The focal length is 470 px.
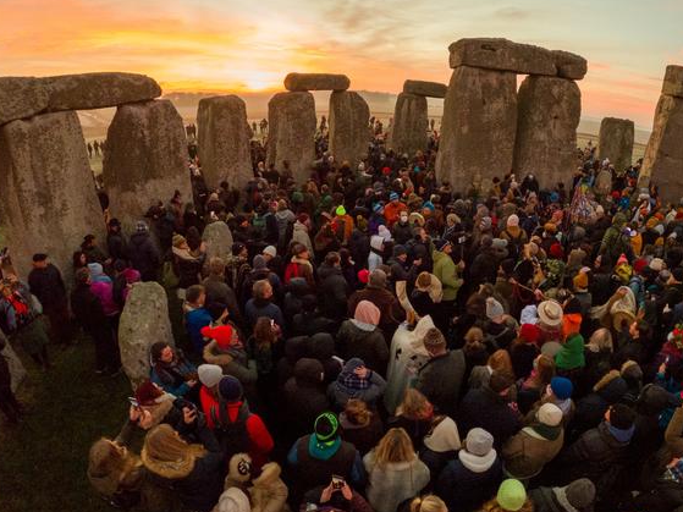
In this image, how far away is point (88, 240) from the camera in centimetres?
919

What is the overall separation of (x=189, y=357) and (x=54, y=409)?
198 cm

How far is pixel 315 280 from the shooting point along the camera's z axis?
329 inches

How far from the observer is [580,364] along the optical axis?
218 inches

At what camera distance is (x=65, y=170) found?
9.81 m

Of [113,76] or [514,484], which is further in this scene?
[113,76]

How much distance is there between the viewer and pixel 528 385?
5.34 meters

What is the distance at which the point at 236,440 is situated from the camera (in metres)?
4.68

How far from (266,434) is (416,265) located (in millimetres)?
4443

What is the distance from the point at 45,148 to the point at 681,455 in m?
11.1

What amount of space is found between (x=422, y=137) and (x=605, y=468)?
69.1ft

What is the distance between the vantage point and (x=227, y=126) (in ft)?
50.6

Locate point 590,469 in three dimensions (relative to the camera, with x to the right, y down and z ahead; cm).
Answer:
(252, 216, 465)

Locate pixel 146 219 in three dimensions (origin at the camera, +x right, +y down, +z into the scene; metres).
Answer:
(-4.90, -0.93, 11.98)

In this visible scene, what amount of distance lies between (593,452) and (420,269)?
439cm

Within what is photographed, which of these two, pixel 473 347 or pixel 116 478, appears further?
pixel 473 347

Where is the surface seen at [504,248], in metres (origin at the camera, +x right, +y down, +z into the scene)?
(3.04, -0.14, 8.62)

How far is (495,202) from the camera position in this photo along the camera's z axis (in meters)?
12.7

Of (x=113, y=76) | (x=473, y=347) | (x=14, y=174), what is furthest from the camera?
(x=113, y=76)

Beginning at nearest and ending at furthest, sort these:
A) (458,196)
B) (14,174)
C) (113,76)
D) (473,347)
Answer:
(473,347)
(14,174)
(113,76)
(458,196)

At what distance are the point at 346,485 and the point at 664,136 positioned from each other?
1817cm

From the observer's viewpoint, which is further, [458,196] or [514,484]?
[458,196]

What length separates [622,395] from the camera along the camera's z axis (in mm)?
5037
